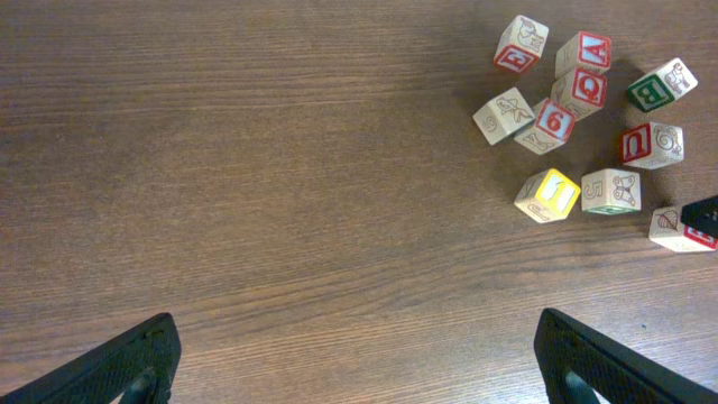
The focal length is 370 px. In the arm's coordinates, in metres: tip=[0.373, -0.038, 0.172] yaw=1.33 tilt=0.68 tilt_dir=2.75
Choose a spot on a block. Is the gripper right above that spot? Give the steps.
Block: at (664, 85)
Going straight down, the gripper lands at: (329, 298)
Gap right in the image ≈ 0.288 m
Gap up in the image ≈ 0.181 m
Image right, in the arm's axes = (cos(yaw), sin(yaw)) = (cos(1.33), sin(1.33)) = (0.238, 0.971)
Image up, in the arm's axes = (-sin(yaw), cos(yaw)) = (-0.971, 0.238)
Move = gap right × image right + gap up × image up = 0.288 × (0.238, 0.971) + 0.181 × (-0.971, 0.238) = (-0.107, 0.323) m
Goal = tip + move = (0.373, -0.038) + (-0.107, 0.323) = (0.266, 0.285) m
Length of the move = √((-0.107)² + 0.323²) = 0.340 m
Lined up (within 0.02 m)? 0.340 ≥ 0.02, so no
